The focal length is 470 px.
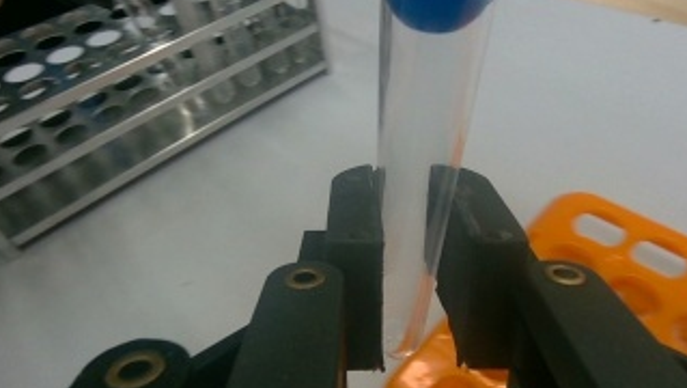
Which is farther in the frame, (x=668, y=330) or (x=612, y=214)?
(x=612, y=214)

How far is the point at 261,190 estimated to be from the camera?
0.283m

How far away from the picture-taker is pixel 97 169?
290mm

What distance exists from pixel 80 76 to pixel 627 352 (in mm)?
282

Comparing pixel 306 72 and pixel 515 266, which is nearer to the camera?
pixel 515 266

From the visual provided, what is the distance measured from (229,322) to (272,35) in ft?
0.652

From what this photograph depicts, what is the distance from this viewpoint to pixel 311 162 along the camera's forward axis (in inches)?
11.62

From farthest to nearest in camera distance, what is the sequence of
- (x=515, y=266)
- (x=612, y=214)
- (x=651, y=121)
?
(x=651, y=121), (x=612, y=214), (x=515, y=266)

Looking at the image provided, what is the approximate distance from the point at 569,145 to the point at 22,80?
31.1cm

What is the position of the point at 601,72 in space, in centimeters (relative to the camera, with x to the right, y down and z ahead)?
(18.4, -8.7, 32.4)

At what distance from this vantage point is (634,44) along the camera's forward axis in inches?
13.50

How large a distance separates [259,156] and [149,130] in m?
0.070

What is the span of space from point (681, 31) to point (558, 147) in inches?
6.98

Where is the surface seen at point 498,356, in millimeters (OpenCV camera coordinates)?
(28, 30, 83)

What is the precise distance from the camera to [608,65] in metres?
0.328

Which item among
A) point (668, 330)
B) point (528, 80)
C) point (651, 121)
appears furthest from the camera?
point (528, 80)

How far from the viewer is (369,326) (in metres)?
0.076

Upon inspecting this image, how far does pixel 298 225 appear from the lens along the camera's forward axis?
0.853 ft

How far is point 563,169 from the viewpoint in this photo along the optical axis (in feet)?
0.862

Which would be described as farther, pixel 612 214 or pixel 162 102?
pixel 162 102

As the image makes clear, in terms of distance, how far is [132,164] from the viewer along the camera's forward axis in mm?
296

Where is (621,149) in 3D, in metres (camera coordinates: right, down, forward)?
(0.164, -0.026, 0.267)

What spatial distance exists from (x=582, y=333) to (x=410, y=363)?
0.094m
